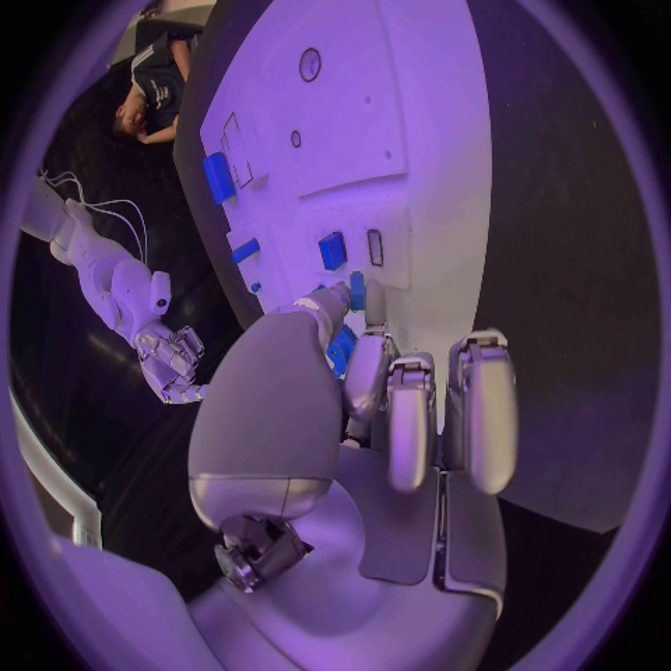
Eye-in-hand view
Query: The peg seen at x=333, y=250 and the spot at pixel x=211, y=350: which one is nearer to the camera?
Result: the peg seen at x=333, y=250
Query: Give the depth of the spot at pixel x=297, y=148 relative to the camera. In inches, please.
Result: 5.2 in
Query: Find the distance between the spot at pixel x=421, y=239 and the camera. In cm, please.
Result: 12.2 cm
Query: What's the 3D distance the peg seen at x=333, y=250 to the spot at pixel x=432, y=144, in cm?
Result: 9.8 cm
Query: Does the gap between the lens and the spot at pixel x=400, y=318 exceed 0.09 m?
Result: yes
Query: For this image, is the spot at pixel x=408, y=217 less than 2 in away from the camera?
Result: no
